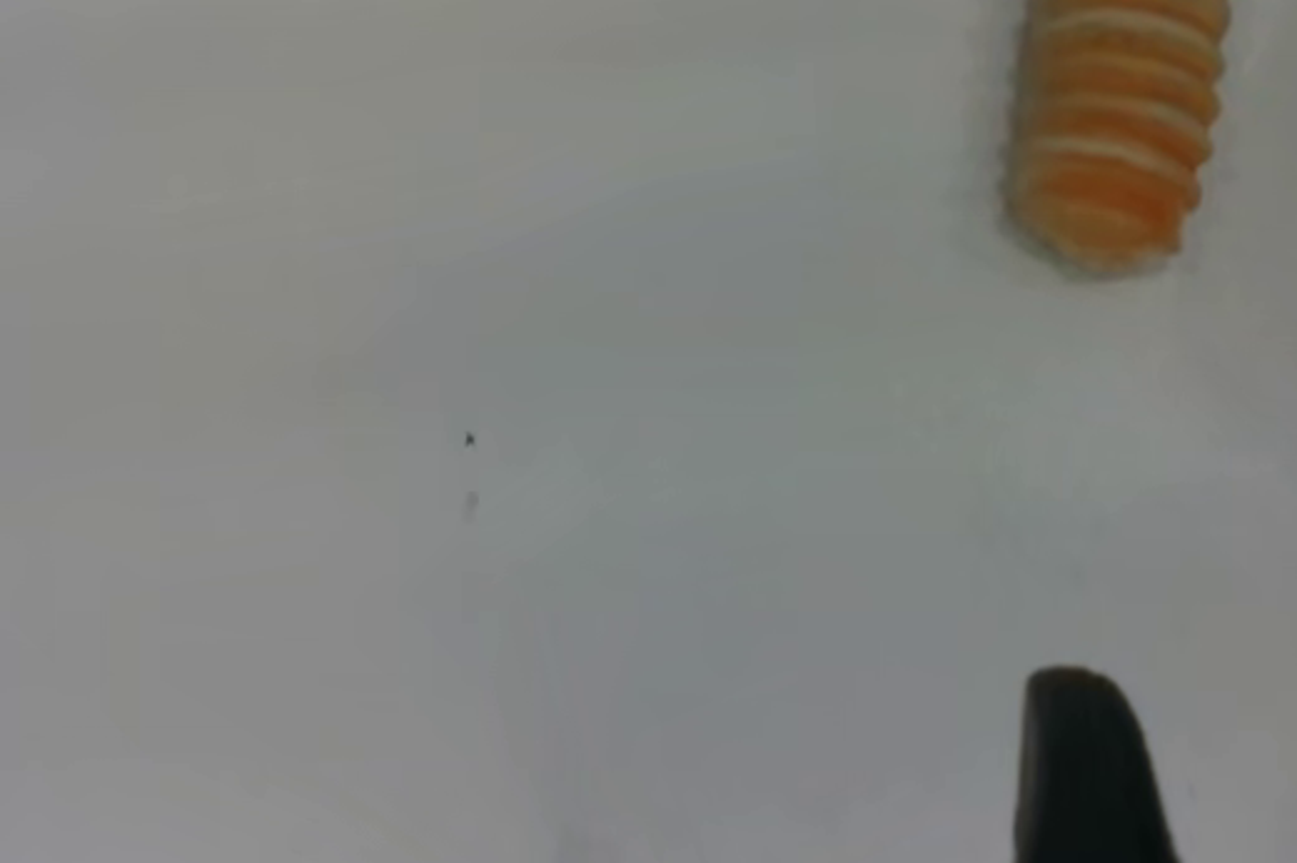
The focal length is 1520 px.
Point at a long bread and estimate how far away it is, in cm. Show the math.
Pixel: (1123, 56)
Edges: (1019, 47), (1219, 74)
Span in the image = sqrt((1219 - 1019)**2 + (74 - 47)**2) = 202 px
Real span ~ 6.4 cm
Depth = focal length * real span / span in the image = 1520 * 6.4 / 202 = 48.2 cm
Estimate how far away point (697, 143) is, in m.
0.51
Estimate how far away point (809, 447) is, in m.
0.48
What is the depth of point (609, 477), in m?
0.47
